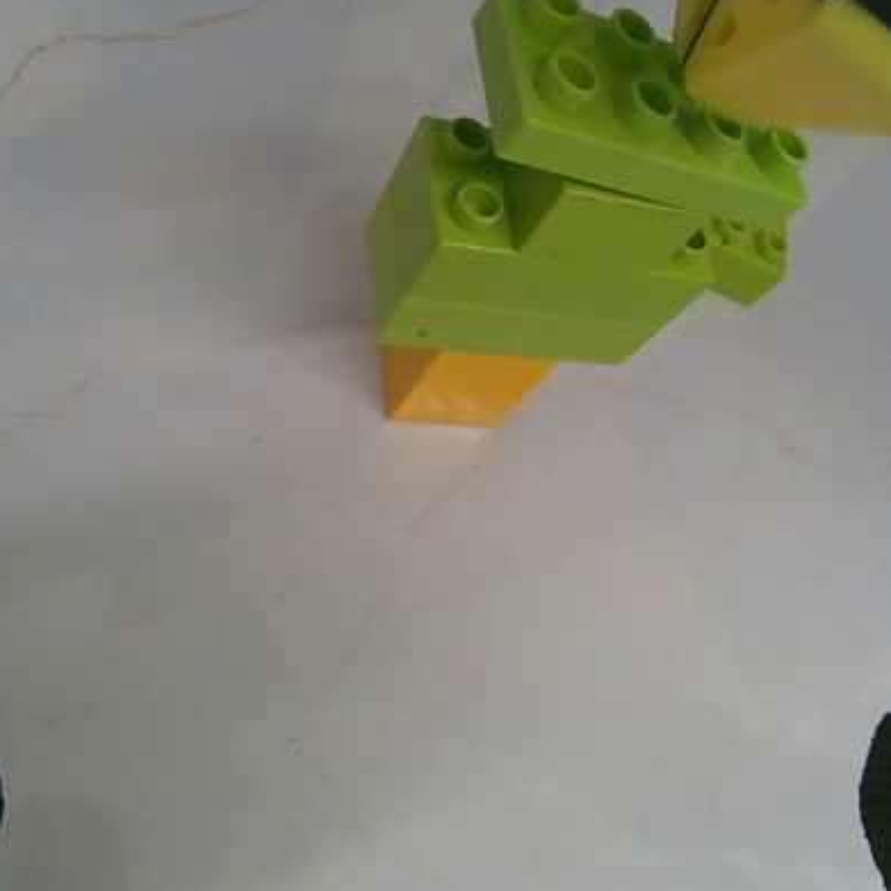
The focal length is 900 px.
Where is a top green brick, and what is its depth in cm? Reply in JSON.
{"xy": [591, 103], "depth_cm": 14.4}
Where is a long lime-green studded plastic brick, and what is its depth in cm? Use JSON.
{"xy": [454, 206], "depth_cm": 16.4}
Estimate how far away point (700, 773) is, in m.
0.224
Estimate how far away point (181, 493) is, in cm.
20.7
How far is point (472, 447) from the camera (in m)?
0.241
